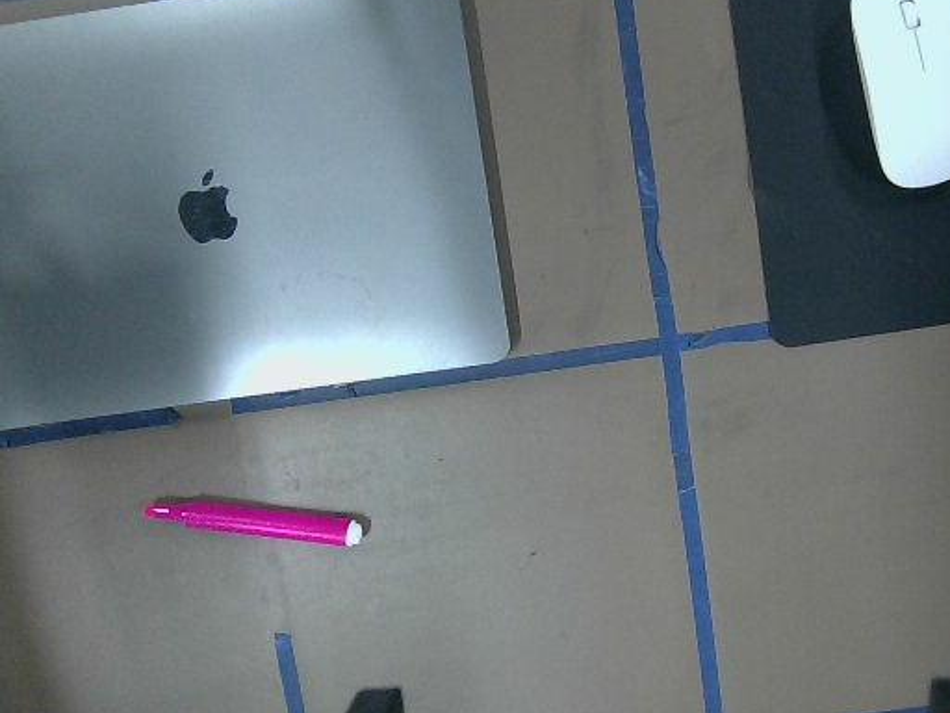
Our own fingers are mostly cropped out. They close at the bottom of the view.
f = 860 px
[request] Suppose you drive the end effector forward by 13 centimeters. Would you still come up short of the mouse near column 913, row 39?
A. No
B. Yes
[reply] B. Yes
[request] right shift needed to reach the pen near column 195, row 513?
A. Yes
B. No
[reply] B. No
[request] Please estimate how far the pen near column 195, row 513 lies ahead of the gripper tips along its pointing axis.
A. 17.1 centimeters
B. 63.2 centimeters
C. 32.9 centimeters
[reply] C. 32.9 centimeters
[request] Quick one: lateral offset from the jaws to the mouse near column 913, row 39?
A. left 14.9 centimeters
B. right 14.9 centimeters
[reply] B. right 14.9 centimeters
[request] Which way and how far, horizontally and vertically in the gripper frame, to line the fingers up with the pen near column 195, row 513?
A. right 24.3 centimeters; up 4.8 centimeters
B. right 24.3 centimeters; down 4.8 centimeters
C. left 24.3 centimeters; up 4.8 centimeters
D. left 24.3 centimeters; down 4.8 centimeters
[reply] D. left 24.3 centimeters; down 4.8 centimeters
